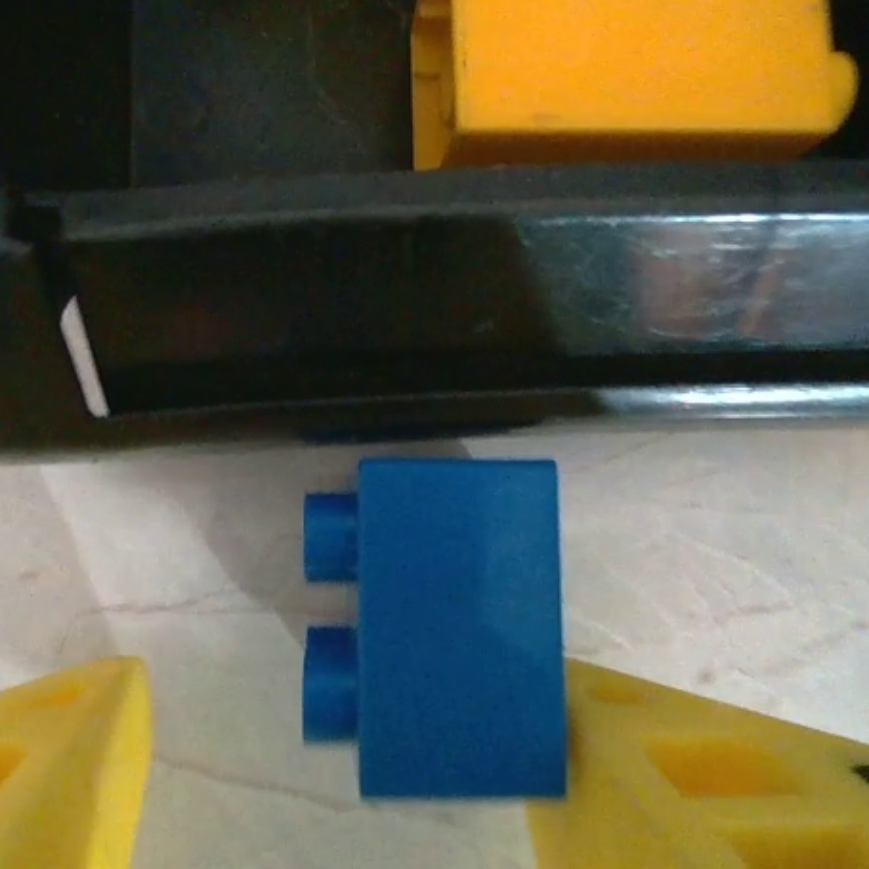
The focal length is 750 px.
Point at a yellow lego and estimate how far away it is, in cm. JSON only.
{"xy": [552, 56], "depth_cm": 7.4}
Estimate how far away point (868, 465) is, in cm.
10.3
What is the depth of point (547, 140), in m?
0.074
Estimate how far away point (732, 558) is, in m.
0.101
